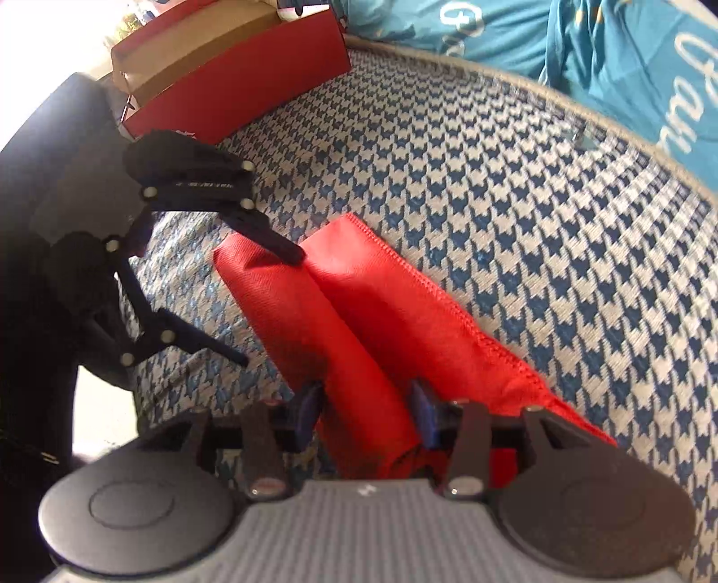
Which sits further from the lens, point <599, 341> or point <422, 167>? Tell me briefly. Farther: point <422, 167>
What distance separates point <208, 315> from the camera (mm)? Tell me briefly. Depth: 242 mm.
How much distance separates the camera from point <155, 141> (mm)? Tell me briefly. Somewhere near 157 mm.
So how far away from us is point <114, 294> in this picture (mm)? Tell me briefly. It's roughly 144 mm from the lens.
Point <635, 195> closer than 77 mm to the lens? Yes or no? No
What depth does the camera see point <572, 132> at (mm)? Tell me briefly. Approximately 237 mm.
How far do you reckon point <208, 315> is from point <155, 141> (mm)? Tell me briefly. ~138 mm
